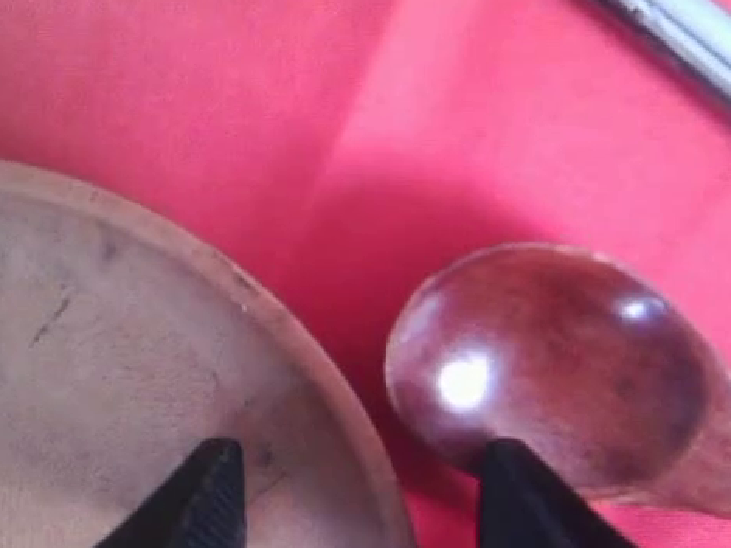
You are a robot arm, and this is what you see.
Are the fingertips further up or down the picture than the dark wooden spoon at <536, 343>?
down

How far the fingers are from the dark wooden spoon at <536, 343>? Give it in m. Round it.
approx. 0.04 m

